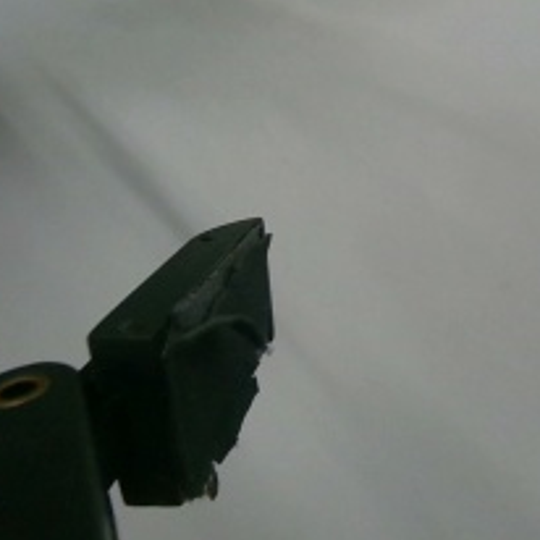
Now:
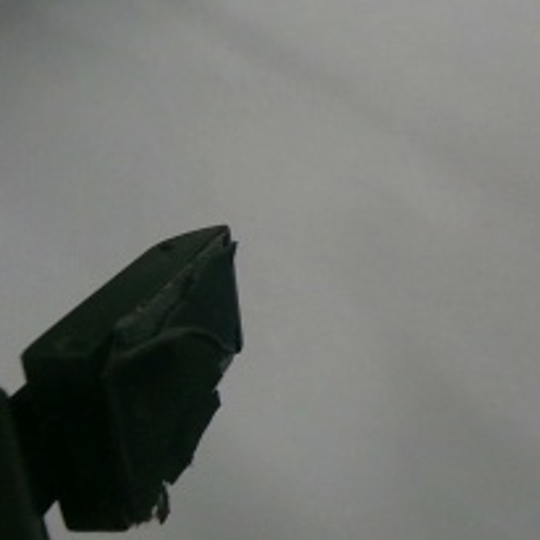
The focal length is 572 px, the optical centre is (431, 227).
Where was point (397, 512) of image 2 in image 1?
out of view
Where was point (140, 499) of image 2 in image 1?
on the gripper
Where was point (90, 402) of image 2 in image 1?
on the gripper
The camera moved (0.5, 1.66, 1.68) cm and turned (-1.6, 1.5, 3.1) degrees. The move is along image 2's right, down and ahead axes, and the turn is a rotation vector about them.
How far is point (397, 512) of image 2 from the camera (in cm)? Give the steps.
In image 1: out of view, so can't triangulate
Depth ≈ 17.3 cm
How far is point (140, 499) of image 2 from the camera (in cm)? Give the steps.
In image 1: it moves with the camera, so can't triangulate
Depth ≈ 6.5 cm
